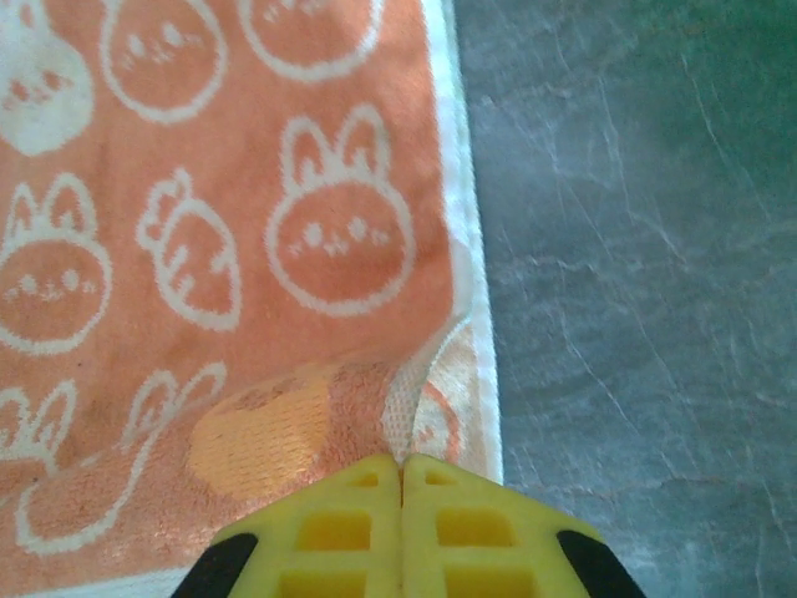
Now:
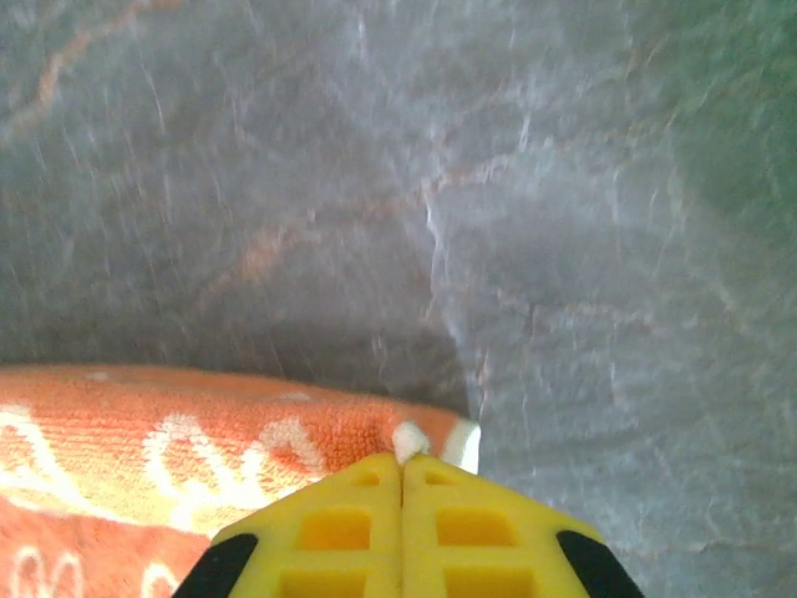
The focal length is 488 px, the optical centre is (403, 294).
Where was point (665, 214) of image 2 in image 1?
[604, 162]
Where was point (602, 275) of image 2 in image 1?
[546, 227]
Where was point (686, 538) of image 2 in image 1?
[644, 477]
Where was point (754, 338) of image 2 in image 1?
[697, 276]
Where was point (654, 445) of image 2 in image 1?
[607, 388]
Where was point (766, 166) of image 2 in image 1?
[699, 104]
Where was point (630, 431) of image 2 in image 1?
[584, 377]
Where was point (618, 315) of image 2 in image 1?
[565, 265]
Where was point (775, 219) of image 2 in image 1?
[710, 157]
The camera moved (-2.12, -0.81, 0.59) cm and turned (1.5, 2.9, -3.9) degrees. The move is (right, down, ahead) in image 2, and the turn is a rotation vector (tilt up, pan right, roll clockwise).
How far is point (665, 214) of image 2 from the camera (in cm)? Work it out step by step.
Same point in image 1: (604, 162)
Lens distortion: small
Without the rotation = (604, 162) rotated by (-1.5, -2.9, 3.9) degrees = (582, 191)
Parallax in x = 582 − 665 = -83 px
Pixels from centre = 582 − 403 = 179 px
Depth = (focal length × move right − pixels from centre × move ahead) ÷ parallax = (488 × (-2.12) − 179 × 0.59) ÷ (-83) = (-1034.56 − 105.61) ÷ (-83) = -1140.17 ÷ (-83) = 13.7 cm
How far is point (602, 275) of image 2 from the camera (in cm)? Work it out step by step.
Same point in image 1: (546, 227)
Lens distortion: small
Without the rotation = (546, 227) rotated by (-1.5, -2.9, 3.9) degrees = (523, 250)
Parallax in x = 523 − 602 = -79 px
Pixels from centre = 523 − 403 = 120 px
Depth = (focal length × move right − pixels from centre × move ahead) ÷ parallax = (488 × (-2.12) − 120 × 0.59) ÷ (-79) = (-1034.56 − 70.8) ÷ (-79) = -1105.36 ÷ (-79) = 14.0 cm
